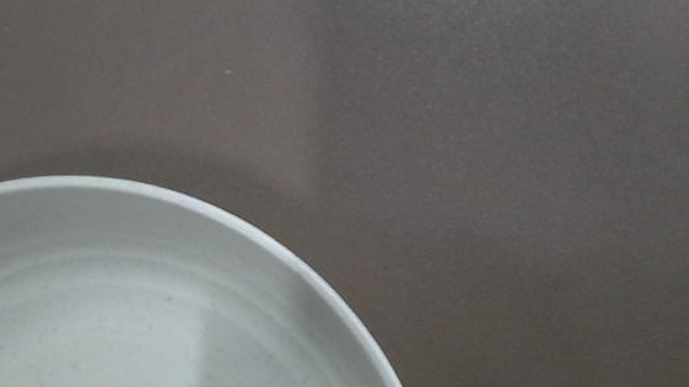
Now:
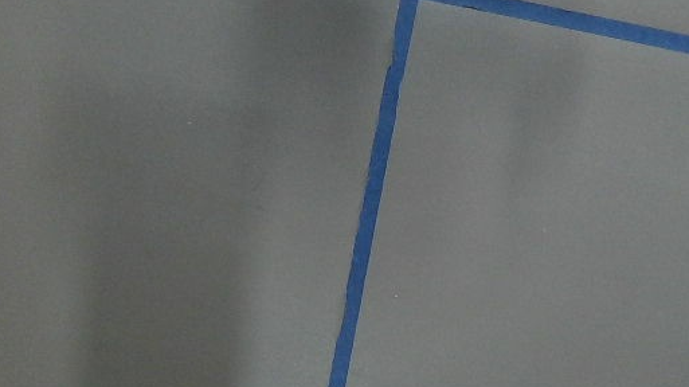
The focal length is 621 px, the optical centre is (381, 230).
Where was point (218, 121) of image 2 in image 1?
out of view
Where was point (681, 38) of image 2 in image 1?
out of view
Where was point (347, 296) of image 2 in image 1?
out of view
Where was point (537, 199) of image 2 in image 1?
out of view
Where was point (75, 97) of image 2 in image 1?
[482, 290]
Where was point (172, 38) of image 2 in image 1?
[671, 159]
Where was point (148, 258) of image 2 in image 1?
out of view
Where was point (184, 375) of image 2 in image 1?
out of view
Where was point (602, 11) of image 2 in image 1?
out of view
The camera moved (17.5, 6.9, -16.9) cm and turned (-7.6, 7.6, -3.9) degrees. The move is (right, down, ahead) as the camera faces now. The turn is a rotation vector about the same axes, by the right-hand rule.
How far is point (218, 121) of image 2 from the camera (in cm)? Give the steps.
In image 1: out of view, so can't triangulate
Depth by eye ≈ 35.0 cm
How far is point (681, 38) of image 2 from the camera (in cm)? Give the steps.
In image 1: out of view, so can't triangulate
Depth by eye ≈ 35.8 cm
